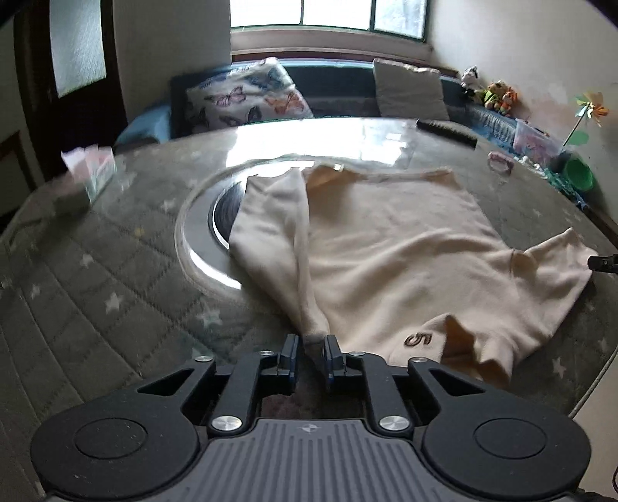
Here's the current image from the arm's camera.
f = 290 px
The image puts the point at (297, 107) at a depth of 142 cm.
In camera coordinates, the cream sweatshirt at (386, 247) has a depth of 28 cm.
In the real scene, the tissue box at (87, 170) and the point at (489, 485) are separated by 53 cm, point to point.
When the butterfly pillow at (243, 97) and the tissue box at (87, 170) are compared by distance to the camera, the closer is the tissue box.
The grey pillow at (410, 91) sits 166 cm from the camera.
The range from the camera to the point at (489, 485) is 3 cm.
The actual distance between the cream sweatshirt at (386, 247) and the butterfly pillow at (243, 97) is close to 143 cm.
